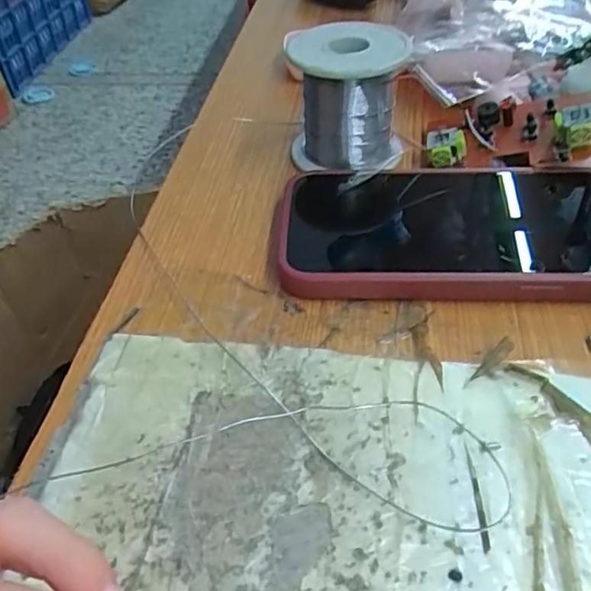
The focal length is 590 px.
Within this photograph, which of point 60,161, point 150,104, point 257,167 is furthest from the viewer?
point 150,104

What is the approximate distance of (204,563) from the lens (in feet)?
0.59

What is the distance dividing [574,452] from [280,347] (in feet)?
0.37

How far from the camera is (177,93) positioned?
6.508 ft

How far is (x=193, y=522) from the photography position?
7.43 inches

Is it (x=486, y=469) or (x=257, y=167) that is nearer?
(x=486, y=469)

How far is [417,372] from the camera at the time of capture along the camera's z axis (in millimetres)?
226

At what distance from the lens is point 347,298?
25.6 cm

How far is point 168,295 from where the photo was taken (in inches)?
10.38

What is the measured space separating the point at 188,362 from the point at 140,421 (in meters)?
0.03

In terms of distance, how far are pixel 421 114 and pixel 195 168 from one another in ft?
0.48

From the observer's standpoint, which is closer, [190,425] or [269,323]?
[190,425]

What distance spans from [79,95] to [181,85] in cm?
35.8

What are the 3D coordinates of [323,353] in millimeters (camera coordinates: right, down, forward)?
(11, 23, 236)

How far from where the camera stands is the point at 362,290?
252 mm

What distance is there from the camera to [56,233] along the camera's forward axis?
0.75 m

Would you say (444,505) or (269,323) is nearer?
(444,505)

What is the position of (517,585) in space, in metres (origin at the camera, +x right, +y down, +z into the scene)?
(0.064, 0.084, 0.170)

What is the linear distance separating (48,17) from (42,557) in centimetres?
253.6

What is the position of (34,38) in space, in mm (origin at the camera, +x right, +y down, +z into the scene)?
(-971, -957, 2183)

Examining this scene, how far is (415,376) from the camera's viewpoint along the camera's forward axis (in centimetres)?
22.5

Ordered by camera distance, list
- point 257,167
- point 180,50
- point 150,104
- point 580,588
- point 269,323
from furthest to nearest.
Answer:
point 180,50 > point 150,104 > point 257,167 > point 269,323 > point 580,588

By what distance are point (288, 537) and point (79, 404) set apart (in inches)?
3.75
